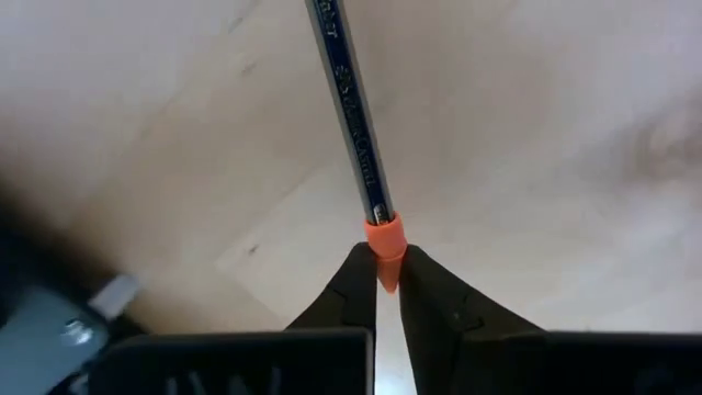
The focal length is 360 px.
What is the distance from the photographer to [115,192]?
0.132 meters

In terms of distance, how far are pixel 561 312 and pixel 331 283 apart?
10.9cm

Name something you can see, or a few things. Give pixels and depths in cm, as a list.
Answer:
- dark blue pencil (351, 110): 8.5 cm

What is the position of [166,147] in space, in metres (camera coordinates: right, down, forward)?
(-0.064, -0.018, 0.121)

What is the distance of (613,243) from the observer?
0.123m

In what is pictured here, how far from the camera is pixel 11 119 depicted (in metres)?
0.121

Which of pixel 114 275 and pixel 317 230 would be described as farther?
pixel 114 275

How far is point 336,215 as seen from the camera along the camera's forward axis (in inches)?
5.04

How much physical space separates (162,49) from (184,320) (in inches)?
4.58

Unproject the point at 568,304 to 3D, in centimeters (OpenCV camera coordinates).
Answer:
(8.4, 4.0, 13.7)

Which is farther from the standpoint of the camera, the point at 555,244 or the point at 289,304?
the point at 289,304

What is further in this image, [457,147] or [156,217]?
[156,217]

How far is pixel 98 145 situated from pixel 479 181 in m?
0.132

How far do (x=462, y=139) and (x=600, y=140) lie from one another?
0.135 ft

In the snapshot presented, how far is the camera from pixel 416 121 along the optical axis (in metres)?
0.109

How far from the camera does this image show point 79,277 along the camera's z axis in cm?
15.0

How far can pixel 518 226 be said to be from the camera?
12.3 centimetres

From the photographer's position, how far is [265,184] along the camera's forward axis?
0.125 metres
